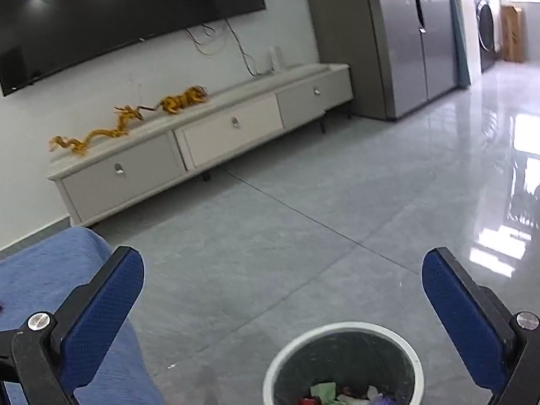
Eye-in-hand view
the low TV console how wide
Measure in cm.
Approximately 32.2 cm
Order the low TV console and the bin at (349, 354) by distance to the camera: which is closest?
The bin
